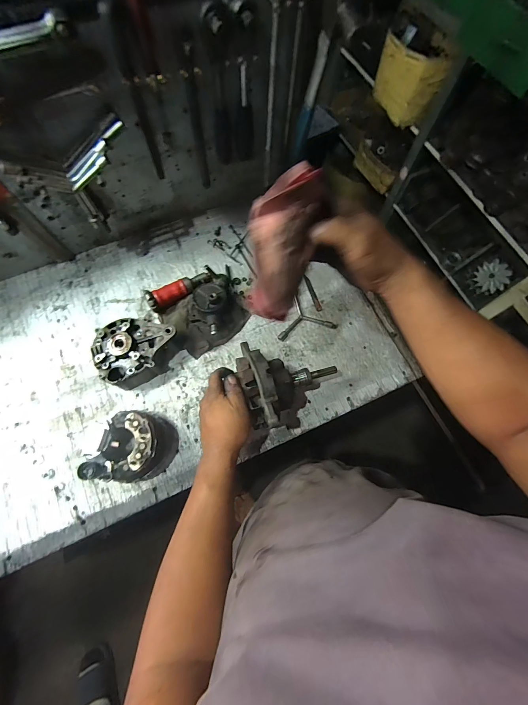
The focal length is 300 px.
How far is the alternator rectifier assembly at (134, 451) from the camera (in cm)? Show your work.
Endpoints: (80, 464), (170, 464)
Real size ~ 15.7 cm
Apparent size = 170 - 80 = 90 px
Distance from the camera = focal length * real size / apparent size = 300 * 15.7 / 90 = 52.3 cm
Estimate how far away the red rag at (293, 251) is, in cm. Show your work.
Endpoints: (309, 163), (250, 311)
Real size ~ 18.0 cm
Apparent size = sqrt((309 - 250)**2 + (311 - 163)**2) = 159 px
Distance from the camera = focal length * real size / apparent size = 300 * 18.0 / 159 = 34.0 cm
